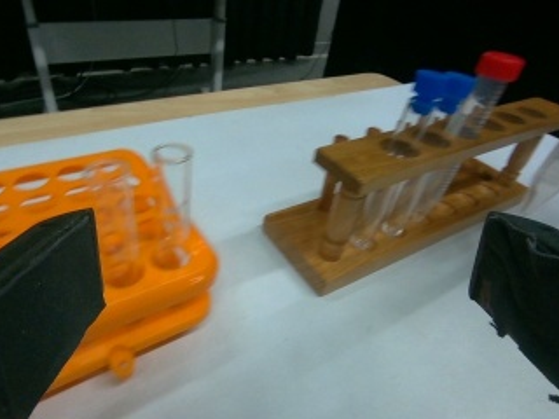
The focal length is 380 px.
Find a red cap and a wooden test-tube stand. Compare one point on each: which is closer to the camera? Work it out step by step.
Red cap: pixel (500, 65), depth ≈ 20.8 cm
Wooden test-tube stand: pixel (310, 227), depth ≈ 25.8 cm
Compare the depths: 20.8 < 25.8
Answer: red cap
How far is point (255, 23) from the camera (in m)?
2.250
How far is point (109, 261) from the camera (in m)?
0.163
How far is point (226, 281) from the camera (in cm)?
23.3
